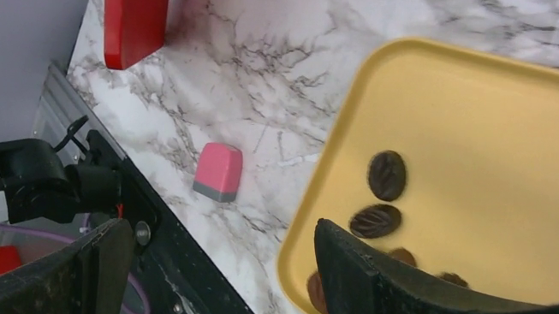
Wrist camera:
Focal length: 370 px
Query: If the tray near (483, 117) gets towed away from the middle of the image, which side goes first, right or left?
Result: right
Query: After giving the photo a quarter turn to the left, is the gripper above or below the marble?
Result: below
